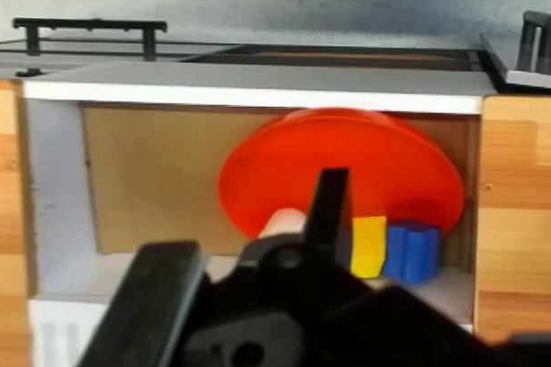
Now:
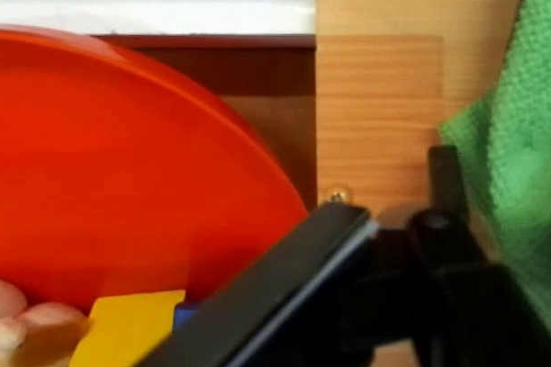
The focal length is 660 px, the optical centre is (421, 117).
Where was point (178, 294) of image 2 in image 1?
[384, 218]
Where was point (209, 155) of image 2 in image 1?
[415, 157]
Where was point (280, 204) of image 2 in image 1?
[447, 180]
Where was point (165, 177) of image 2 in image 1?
[391, 165]
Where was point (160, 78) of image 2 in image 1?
[411, 132]
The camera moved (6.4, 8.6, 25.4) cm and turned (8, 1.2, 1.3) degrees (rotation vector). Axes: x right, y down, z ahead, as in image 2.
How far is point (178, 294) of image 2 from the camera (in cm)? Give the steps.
In image 1: (384, 218)
Lens distortion: small
Corrected for the turn = (384, 218) rotated by (-8, -1.2, -1.3) degrees = (372, 316)
Parallax in x = 372 - 178 = 194 px
Pixels from centre = 372 - 421 = -49 px
Depth = (focal length * move right - pixels from centre * move ahead) / parallax = (660 * 6.4 - (-49) * 25.4) / 194 = (4224 - (-1244.6)) / 194 = 5468.6 / 194 = 28.2 cm
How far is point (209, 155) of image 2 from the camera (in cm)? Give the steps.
In image 1: (415, 157)
Lens distortion: small
Corrected for the turn = (415, 157) rotated by (-8, -1.2, -1.3) degrees = (403, 251)
Parallax in x = 403 - 209 = 194 px
Pixels from centre = 403 - 421 = -18 px
Depth = (focal length * move right - pixels from centre * move ahead) / parallax = (660 * 6.4 - (-18) * 25.4) / 194 = (4224 - (-457.2)) / 194 = 4681.2 / 194 = 24.1 cm
